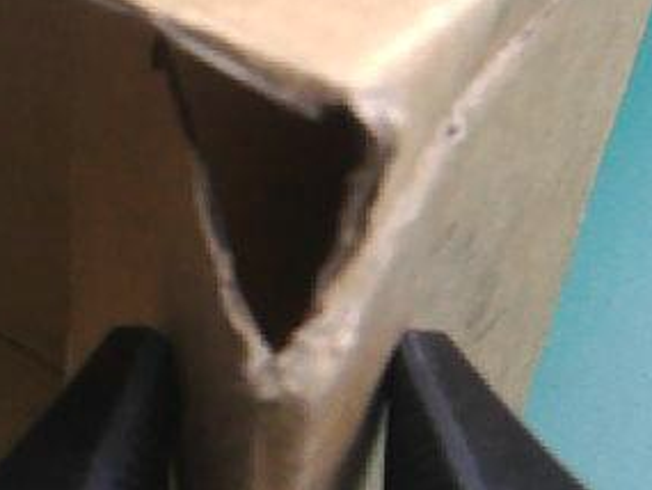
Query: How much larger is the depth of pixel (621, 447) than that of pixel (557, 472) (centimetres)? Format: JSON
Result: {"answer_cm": 21.9}
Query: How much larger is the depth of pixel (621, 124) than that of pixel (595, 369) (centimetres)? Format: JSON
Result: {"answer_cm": 6.2}
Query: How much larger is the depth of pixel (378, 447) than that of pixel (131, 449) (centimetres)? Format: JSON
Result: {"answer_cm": 2.6}
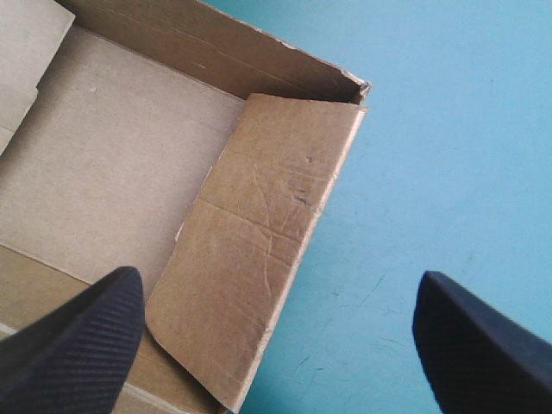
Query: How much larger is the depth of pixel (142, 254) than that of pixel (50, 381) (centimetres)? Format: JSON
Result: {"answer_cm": 23.9}
